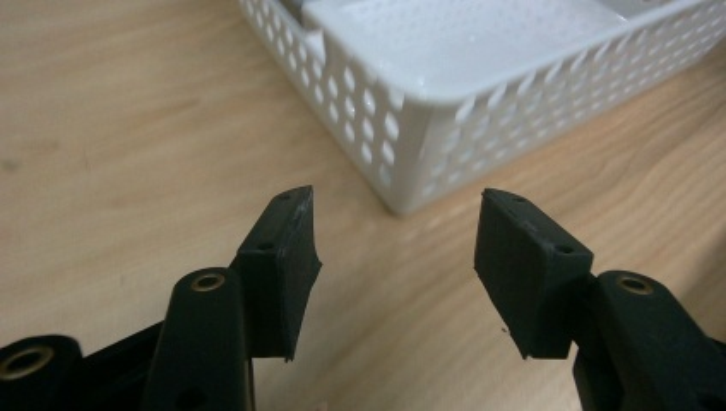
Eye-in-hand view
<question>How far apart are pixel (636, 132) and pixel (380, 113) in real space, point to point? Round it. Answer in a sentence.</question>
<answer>The 3D distance between pixel (636, 132) and pixel (380, 113) comes to 0.18 m.</answer>
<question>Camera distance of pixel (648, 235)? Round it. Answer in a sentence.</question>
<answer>The camera is separated from pixel (648, 235) by 0.19 m.</answer>
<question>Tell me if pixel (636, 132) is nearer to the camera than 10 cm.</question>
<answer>no</answer>
